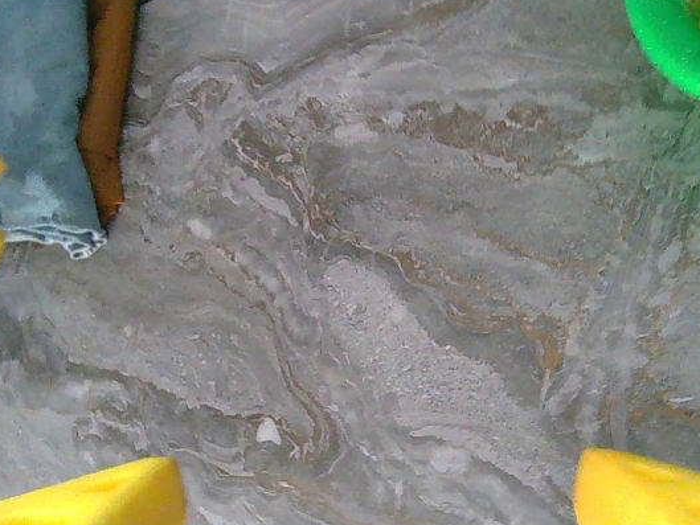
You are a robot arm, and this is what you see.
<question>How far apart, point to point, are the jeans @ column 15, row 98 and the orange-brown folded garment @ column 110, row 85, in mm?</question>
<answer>It's about 83 mm.</answer>
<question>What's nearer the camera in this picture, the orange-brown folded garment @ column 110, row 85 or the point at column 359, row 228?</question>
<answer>That would be the point at column 359, row 228.</answer>
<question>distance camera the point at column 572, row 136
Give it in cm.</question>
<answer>29.2 cm, roughly.</answer>
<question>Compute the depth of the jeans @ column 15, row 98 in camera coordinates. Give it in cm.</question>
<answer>Its depth is about 49.2 cm.</answer>
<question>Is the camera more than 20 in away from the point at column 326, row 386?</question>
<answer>No</answer>
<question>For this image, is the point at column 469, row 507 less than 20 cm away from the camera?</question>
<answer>No</answer>
